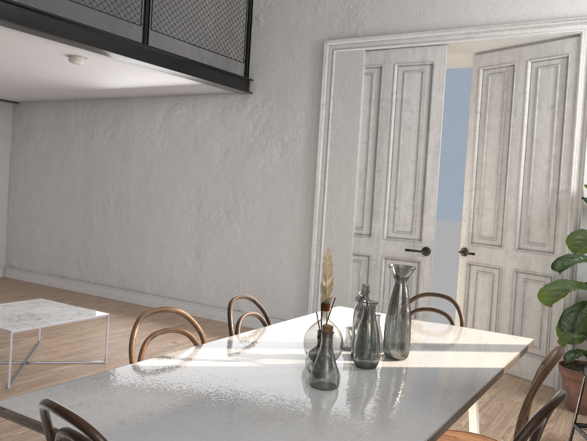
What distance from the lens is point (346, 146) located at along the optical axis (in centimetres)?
583

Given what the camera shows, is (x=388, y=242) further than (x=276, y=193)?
No

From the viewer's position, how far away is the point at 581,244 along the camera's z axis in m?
4.62

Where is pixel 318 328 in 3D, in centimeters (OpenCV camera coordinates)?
(10, 42, 236)

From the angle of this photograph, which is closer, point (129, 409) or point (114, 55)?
point (129, 409)

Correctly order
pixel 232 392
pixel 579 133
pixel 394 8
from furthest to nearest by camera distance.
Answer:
pixel 394 8 > pixel 579 133 > pixel 232 392

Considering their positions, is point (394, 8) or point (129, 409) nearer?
point (129, 409)

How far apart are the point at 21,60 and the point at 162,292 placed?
2979 mm

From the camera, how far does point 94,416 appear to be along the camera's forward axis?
5.60 feet

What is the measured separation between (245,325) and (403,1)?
3562 mm

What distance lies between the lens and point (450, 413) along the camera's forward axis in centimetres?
192

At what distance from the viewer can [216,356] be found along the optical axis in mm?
2386

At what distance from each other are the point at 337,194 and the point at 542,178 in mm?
1834

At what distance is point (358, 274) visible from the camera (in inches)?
229

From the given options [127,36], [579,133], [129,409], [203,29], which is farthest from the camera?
[127,36]

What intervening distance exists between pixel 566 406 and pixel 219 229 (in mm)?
3764

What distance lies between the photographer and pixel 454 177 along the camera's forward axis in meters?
46.1

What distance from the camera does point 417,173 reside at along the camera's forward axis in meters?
5.49

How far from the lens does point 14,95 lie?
7.71m

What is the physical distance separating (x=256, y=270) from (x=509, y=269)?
252 cm

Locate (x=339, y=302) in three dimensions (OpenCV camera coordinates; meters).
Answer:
(0.44, 0.79, 5.88)

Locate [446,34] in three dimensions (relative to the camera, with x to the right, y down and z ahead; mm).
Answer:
(1337, -1625, 5285)

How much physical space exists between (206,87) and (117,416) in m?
4.93
